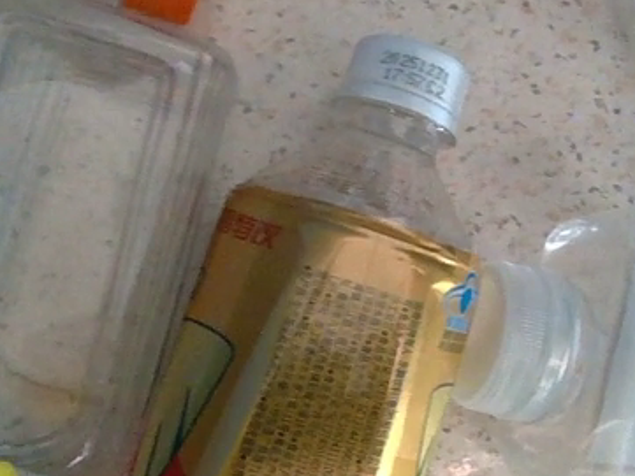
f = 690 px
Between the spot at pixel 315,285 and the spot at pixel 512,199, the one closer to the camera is the spot at pixel 315,285.
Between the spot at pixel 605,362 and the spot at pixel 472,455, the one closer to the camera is the spot at pixel 605,362.
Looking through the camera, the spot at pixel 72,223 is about 192 millimeters away.
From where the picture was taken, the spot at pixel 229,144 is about 197 millimeters away.
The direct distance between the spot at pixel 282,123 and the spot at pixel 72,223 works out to 65 millimeters.
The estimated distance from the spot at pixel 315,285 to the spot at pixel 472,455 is 103 millimeters.
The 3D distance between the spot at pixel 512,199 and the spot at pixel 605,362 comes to 59 millimeters.
